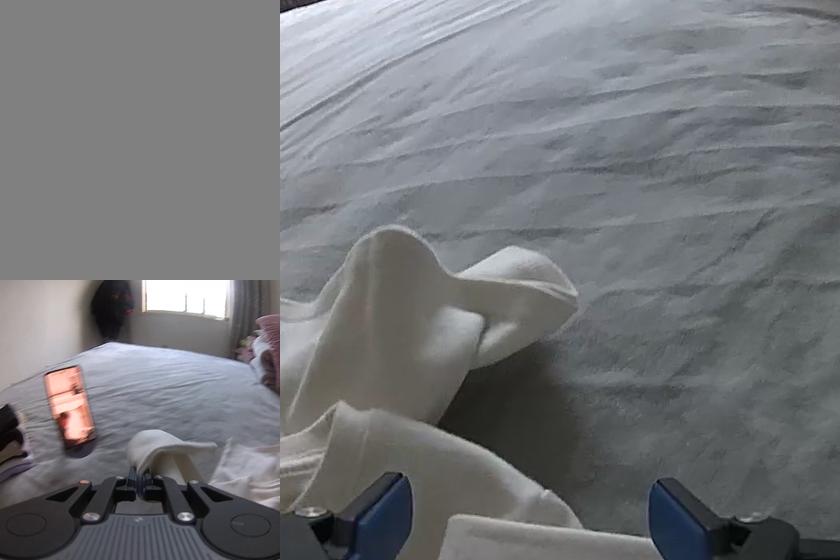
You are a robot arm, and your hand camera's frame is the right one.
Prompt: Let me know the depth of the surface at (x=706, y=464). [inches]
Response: 7 inches or so.

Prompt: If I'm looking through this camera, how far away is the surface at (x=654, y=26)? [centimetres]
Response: 53 centimetres or so.

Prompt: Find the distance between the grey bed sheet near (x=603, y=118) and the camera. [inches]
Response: I'd say 16 inches.

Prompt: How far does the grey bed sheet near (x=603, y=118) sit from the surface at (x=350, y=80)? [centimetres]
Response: That's roughly 39 centimetres.

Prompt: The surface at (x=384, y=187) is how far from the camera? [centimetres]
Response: Around 40 centimetres.

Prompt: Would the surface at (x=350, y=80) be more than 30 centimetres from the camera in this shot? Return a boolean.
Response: True

